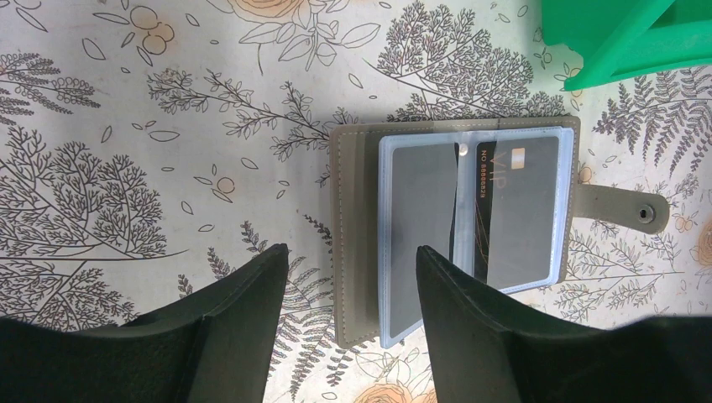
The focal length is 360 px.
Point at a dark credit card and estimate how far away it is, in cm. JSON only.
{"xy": [515, 195], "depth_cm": 19.7}
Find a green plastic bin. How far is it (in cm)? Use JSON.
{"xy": [634, 38], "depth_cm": 14.8}
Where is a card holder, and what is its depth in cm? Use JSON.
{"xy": [354, 138], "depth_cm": 14.9}
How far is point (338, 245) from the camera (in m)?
0.159
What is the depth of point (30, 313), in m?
0.148
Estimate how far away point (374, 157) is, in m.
0.151
